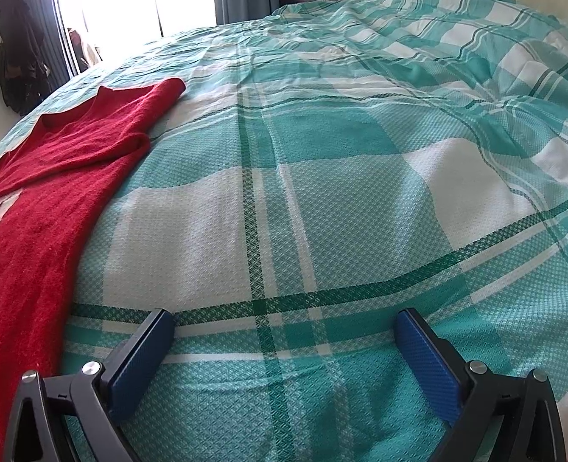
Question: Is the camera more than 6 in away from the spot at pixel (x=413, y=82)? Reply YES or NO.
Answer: YES

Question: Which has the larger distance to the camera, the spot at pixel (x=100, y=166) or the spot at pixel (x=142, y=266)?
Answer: The spot at pixel (x=100, y=166)

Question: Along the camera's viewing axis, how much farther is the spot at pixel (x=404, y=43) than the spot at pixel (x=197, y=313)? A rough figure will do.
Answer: 12 in

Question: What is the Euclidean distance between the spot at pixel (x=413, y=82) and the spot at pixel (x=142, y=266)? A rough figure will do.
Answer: 14 in

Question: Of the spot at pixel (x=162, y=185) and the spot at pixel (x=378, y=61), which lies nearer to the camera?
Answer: The spot at pixel (x=162, y=185)

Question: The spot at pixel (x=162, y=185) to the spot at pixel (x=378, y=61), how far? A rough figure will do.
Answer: 14 in

